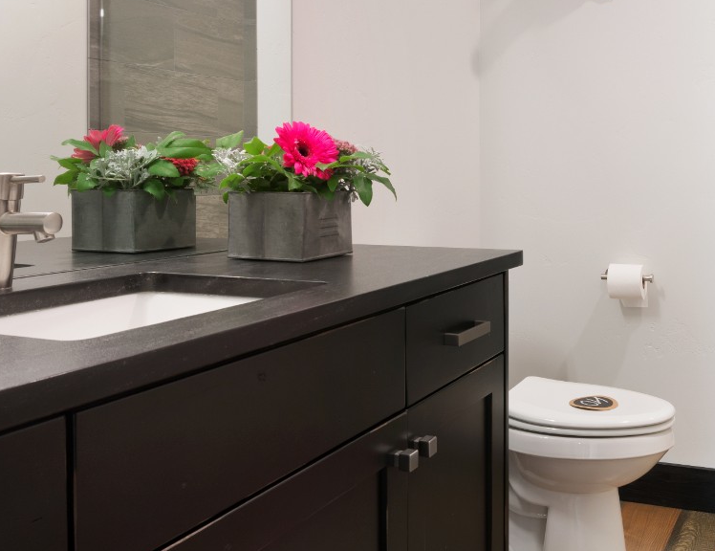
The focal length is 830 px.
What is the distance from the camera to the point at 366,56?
7.28 ft

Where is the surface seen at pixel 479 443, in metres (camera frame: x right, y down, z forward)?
(0.21, 0.29, 1.42)

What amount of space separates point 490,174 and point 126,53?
166 cm

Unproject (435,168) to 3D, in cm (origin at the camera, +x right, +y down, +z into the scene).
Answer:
(24, -33, 257)

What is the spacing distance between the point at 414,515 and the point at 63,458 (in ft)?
2.21

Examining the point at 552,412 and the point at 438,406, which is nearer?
the point at 438,406

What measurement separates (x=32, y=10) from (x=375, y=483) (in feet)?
2.86

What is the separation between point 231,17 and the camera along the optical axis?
1735mm

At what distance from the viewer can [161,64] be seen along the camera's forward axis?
1539mm

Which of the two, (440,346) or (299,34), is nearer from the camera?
(440,346)

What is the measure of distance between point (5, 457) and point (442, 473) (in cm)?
81

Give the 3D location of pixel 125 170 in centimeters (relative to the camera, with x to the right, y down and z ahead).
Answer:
(-39, -17, 138)

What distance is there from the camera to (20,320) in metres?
0.97

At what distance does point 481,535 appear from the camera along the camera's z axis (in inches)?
56.6

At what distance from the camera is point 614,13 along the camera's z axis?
262cm

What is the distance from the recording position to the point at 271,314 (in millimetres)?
803

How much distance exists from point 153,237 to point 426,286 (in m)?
0.55

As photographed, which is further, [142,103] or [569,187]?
[569,187]

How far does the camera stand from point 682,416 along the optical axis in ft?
8.61

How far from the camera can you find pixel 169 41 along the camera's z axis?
1556mm

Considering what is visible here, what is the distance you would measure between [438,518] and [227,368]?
0.61 meters

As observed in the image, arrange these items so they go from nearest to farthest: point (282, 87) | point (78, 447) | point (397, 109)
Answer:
point (78, 447)
point (282, 87)
point (397, 109)

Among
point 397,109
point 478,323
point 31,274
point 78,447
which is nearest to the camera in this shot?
point 78,447
